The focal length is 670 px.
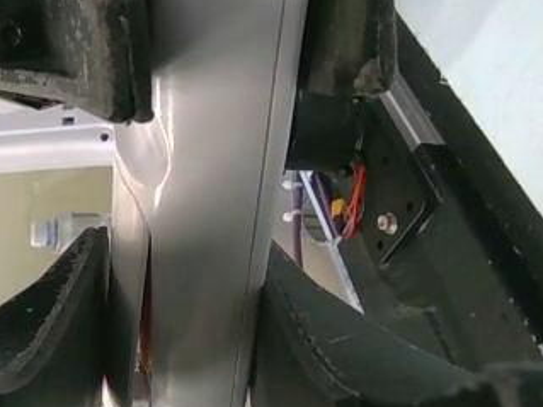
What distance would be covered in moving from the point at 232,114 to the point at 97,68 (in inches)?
0.83

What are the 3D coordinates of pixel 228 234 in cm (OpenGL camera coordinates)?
(-0.6, -0.4, -9.8)

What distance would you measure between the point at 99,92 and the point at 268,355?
0.117ft

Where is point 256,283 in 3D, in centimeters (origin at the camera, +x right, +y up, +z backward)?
(-0.3, -1.2, -10.5)

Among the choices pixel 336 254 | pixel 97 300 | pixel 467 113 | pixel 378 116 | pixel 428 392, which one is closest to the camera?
pixel 428 392

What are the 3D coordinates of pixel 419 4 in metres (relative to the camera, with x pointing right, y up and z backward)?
(0.097, 0.132, -0.447)

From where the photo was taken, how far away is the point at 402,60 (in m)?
0.47

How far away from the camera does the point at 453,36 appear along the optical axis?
1.375ft

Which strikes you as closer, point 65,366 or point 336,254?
point 65,366

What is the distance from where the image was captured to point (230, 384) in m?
0.12

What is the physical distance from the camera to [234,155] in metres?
0.09

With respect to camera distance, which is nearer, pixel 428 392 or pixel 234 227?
pixel 428 392

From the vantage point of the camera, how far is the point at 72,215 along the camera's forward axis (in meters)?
0.83

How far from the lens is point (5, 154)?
0.41m

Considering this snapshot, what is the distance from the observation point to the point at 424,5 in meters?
0.44

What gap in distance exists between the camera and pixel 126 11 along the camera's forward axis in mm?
66

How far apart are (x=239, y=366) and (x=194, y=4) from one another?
5.7cm

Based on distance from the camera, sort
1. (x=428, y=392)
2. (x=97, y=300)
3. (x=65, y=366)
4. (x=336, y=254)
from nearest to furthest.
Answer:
(x=428, y=392)
(x=65, y=366)
(x=97, y=300)
(x=336, y=254)

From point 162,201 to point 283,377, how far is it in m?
0.04

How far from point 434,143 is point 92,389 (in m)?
0.39

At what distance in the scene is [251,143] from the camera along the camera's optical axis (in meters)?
0.09

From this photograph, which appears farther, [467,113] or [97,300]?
[467,113]

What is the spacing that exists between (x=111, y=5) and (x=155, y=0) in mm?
12
